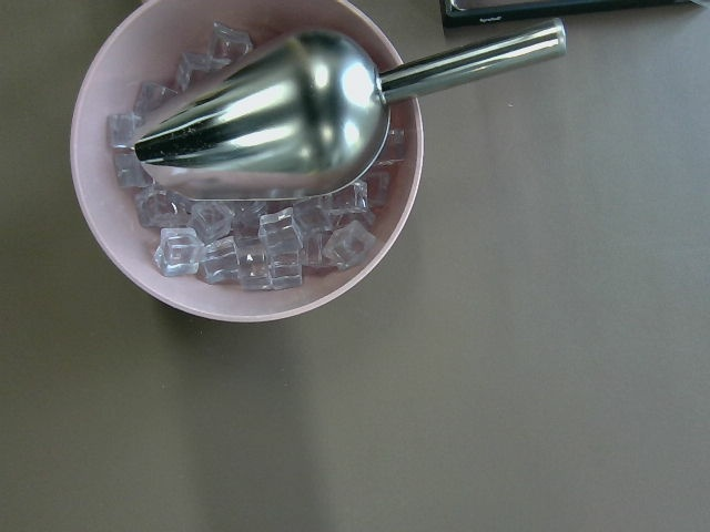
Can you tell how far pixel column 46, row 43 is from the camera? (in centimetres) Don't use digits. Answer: Thirty-nine centimetres
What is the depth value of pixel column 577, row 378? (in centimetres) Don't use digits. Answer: Thirty-eight centimetres
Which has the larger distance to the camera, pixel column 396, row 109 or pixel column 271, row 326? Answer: Pixel column 271, row 326
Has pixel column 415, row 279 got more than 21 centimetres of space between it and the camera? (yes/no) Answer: Yes
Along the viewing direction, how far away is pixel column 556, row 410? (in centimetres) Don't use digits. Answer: Thirty-eight centimetres
